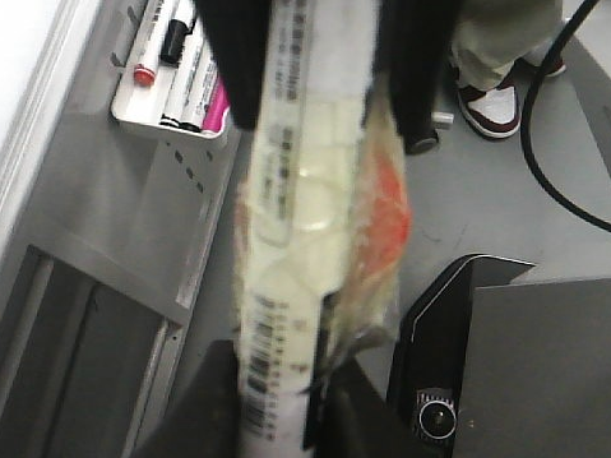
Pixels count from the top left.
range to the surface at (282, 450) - 9.9 centimetres
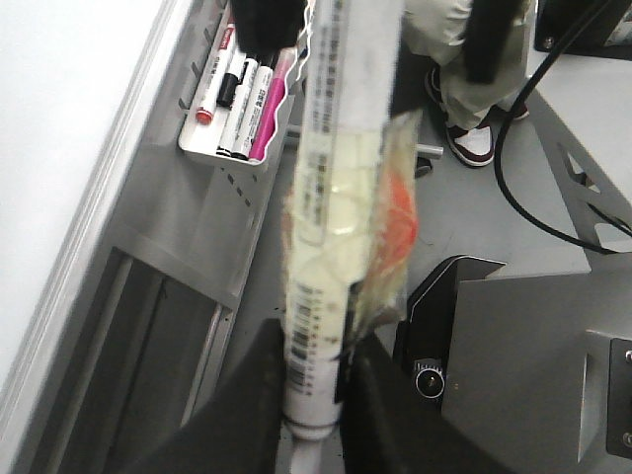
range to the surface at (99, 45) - 29.7 centimetres
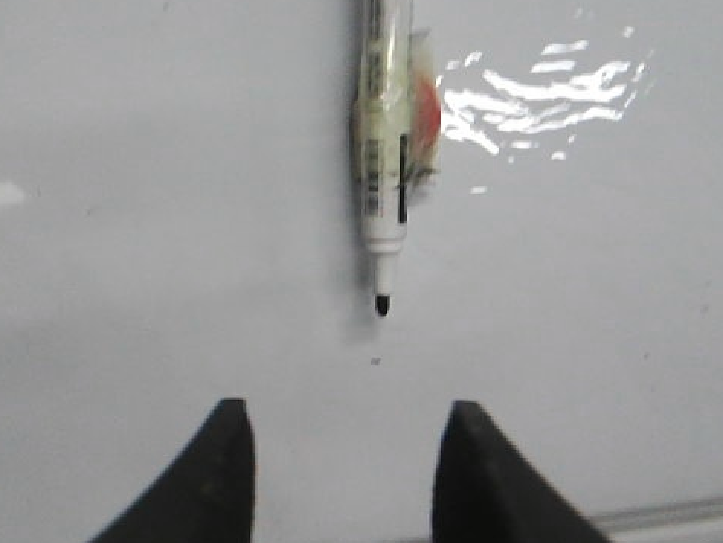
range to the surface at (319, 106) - 25.3 centimetres
